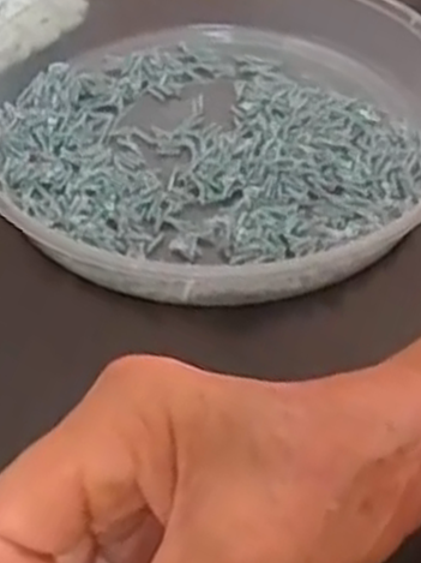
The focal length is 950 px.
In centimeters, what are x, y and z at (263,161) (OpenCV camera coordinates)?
(2.5, -5.6, 44.5)

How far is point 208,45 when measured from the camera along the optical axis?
52.5cm

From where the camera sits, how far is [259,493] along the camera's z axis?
0.702ft

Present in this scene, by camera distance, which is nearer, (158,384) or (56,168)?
(158,384)

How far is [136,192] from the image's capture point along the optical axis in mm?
436

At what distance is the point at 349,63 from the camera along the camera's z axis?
0.51 metres

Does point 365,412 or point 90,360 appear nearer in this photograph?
point 365,412

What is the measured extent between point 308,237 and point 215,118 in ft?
0.32

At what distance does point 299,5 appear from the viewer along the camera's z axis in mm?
522

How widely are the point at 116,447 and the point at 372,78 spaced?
335mm

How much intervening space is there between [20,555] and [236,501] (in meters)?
0.05

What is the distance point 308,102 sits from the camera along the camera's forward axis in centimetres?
47.9

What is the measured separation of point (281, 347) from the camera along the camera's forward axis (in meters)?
0.40

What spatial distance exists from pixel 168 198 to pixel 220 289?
0.227ft

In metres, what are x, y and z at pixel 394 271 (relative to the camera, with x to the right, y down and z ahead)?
(0.078, -0.004, 0.406)

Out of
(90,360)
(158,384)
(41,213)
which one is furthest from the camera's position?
(41,213)

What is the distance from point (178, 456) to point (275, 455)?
2.2 centimetres

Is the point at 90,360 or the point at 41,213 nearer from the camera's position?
the point at 90,360

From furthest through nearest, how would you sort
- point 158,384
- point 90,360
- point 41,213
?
point 41,213 > point 90,360 > point 158,384

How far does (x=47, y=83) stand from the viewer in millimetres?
489

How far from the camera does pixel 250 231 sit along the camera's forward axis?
16.43 inches

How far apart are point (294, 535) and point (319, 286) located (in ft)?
0.63

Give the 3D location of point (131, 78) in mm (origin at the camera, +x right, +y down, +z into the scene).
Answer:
(-42, -108, 500)
